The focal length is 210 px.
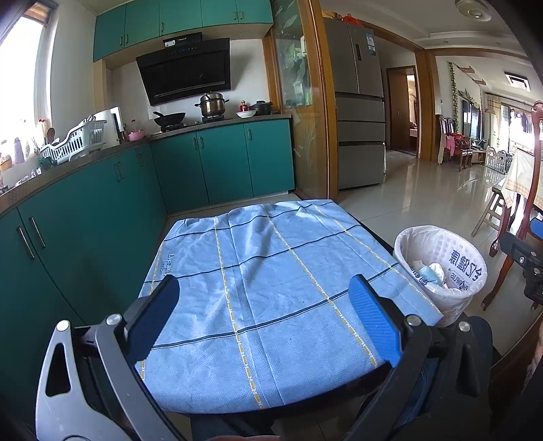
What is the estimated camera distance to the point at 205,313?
12.38 inches

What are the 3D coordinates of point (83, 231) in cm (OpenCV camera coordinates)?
(-67.4, 5.1, 56.7)

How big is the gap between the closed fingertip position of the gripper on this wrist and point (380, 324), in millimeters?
79

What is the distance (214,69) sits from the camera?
1640 millimetres

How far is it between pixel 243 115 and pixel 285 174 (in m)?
0.686

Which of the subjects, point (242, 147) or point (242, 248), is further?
point (242, 147)

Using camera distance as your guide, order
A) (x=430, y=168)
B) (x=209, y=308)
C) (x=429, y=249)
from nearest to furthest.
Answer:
1. (x=209, y=308)
2. (x=429, y=249)
3. (x=430, y=168)

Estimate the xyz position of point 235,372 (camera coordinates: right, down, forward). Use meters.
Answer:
(-0.037, 0.203, 0.217)

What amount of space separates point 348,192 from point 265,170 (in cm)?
86.5

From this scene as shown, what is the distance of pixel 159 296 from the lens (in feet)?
0.279

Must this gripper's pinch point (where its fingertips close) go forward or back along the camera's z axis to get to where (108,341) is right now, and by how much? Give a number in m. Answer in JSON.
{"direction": "back", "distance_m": 0.082}

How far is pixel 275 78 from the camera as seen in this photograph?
6.025 ft

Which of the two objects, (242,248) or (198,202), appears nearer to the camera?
(242,248)

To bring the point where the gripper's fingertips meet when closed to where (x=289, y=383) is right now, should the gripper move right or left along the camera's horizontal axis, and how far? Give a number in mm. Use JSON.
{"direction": "right", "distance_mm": 33}

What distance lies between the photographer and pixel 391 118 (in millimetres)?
3734

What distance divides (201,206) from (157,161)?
0.591 m

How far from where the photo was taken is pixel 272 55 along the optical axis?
174.9 cm

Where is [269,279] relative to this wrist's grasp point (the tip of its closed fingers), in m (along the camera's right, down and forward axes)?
(0.013, 0.080, 0.250)

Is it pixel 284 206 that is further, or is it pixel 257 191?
pixel 257 191

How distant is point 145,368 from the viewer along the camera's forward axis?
0.210 meters

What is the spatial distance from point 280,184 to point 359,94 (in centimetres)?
122.3

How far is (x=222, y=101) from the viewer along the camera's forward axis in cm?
176.2

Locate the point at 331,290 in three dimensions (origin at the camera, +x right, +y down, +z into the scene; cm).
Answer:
(11.7, 12.5, 33.2)

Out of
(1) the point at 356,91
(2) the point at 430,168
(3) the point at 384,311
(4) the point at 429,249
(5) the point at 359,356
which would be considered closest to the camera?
(3) the point at 384,311

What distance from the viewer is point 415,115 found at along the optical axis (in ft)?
11.775

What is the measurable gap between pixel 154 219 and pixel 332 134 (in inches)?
58.70

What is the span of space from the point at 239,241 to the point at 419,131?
450.9 centimetres
